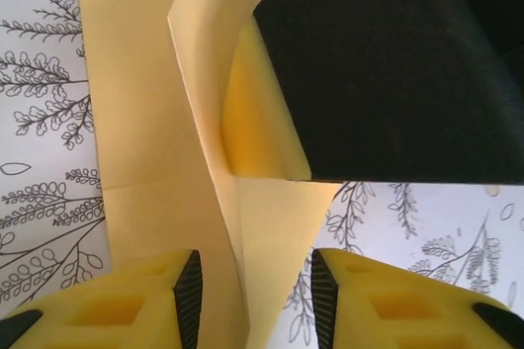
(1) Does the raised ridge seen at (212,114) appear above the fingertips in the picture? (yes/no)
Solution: Yes.
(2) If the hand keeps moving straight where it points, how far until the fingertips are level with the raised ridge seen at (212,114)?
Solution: Around 0.026 m forward.
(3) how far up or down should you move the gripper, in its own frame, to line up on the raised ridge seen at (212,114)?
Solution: You'd move 0.029 m up.
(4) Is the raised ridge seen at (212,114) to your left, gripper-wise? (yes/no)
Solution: yes
